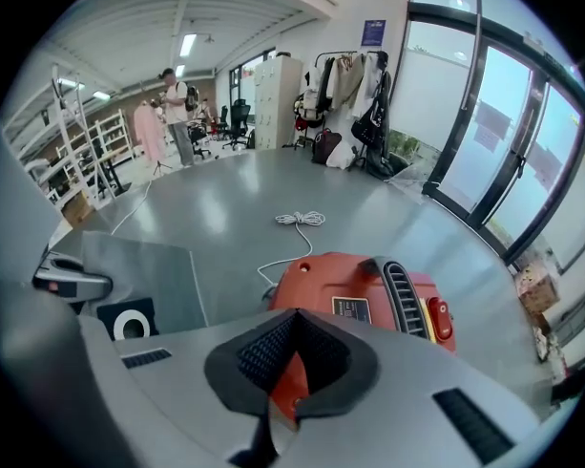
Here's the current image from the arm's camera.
In camera coordinates, the spot at x=215, y=118 has a depth of 14.2 feet.
The depth gap between the spot at x=240, y=264 and the farther spot at x=176, y=225 is 0.4 feet.
Of the spot at x=385, y=161 and the spot at x=416, y=175, the one in front from the camera's view is the spot at x=416, y=175.
The segment joining the spot at x=215, y=118 and the spot at x=240, y=264 has a length of 21.0 feet.
The depth of the spot at x=306, y=203 is 3.4 feet.
The estimated depth of the spot at x=220, y=148 from the camera is 10.4 feet.
The distance from the spot at x=176, y=225 to the spot at x=306, y=203 is 2.9 feet.
